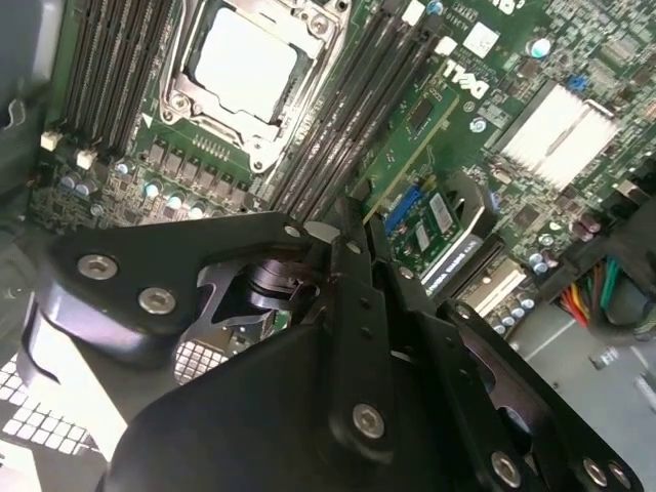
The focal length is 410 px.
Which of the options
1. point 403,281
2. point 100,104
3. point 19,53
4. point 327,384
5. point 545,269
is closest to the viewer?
point 327,384

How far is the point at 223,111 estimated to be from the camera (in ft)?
0.71

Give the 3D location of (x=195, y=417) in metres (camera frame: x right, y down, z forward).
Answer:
(-0.020, 0.026, 0.061)

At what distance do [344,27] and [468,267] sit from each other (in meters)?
0.16

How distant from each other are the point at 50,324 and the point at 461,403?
0.248ft

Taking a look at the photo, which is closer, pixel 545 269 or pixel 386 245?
pixel 386 245

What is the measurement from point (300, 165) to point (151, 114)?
88 millimetres

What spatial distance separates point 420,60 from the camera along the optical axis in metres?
0.20

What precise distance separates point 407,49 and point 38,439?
24.7 centimetres

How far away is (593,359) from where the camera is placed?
0.23m

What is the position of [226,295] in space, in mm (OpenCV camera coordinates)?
(-27, 14, 107)

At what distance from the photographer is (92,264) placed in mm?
73

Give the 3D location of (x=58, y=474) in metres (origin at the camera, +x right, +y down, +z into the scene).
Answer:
(-0.112, 0.096, 0.167)

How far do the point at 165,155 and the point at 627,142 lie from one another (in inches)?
10.18

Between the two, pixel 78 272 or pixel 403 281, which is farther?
pixel 403 281

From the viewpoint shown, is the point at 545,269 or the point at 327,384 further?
the point at 545,269

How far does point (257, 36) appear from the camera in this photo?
0.20 metres

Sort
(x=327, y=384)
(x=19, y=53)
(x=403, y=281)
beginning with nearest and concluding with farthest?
(x=327, y=384), (x=403, y=281), (x=19, y=53)

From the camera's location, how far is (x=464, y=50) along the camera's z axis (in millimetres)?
200

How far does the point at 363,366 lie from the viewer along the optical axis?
2.97 inches

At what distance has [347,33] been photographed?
198 millimetres

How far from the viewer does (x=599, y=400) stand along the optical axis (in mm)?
213

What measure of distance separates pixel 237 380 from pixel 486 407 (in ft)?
0.16
